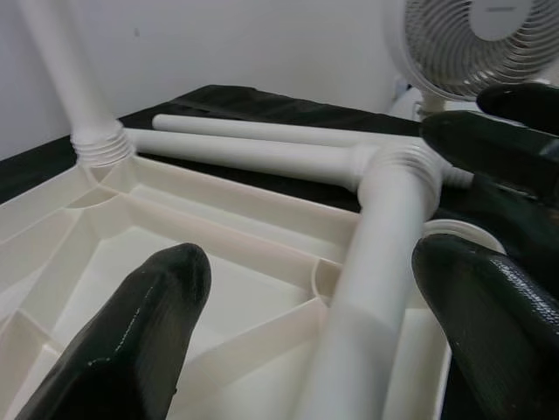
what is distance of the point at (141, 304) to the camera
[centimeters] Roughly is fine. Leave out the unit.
7
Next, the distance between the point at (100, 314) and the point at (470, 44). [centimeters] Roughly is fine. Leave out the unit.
58
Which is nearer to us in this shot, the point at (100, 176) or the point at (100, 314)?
point at (100, 314)
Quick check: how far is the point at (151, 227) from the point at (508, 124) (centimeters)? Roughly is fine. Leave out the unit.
25
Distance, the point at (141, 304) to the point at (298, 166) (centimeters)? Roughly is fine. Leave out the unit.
28
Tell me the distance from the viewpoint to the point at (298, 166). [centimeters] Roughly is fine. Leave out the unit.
34
